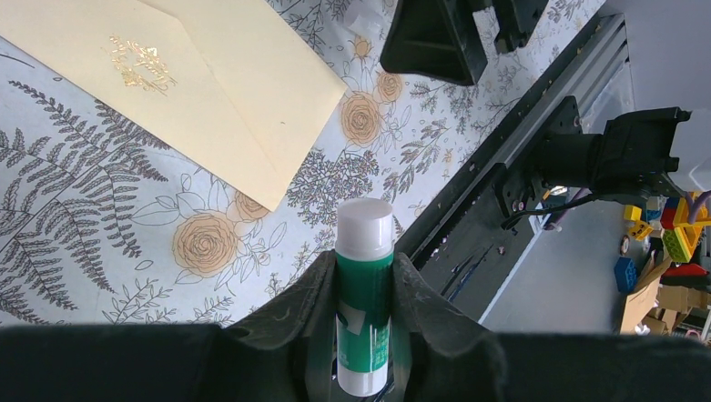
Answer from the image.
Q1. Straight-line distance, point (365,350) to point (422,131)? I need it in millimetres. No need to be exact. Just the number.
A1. 251

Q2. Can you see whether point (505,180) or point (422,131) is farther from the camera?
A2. point (505,180)

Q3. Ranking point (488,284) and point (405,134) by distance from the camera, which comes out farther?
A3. point (488,284)

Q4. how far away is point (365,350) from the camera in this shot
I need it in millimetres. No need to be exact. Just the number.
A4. 137

